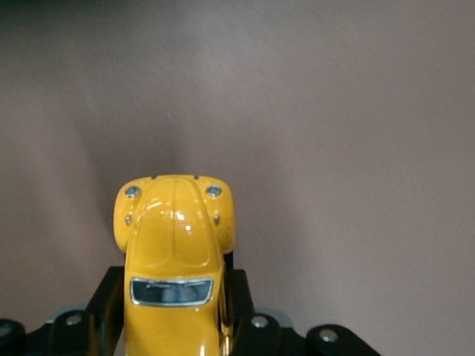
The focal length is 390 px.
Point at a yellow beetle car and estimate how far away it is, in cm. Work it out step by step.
Pixel: (174, 219)
Endpoints: (125, 284), (223, 284)
Span in the image = 223 - 125 = 98 px
True span ≈ 3.5 cm
Depth = focal length * true span / span in the image = 390 * 3.5 / 98 = 13.9 cm
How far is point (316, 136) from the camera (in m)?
0.22
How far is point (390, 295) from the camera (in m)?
0.23
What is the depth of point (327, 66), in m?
0.22
